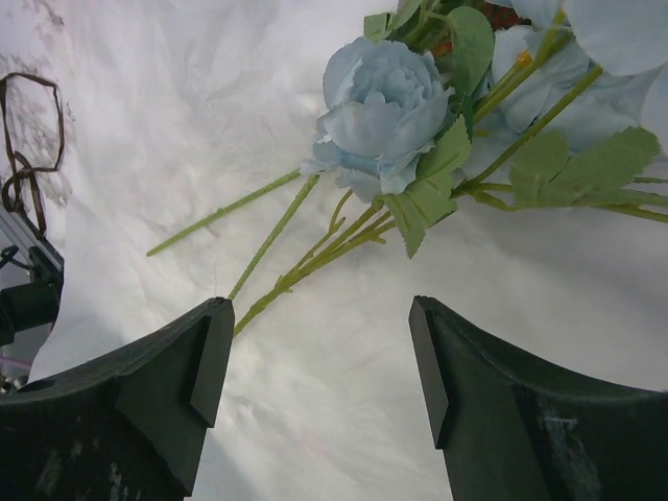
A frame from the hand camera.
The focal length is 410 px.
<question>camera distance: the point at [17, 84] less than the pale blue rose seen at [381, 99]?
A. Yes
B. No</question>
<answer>B</answer>
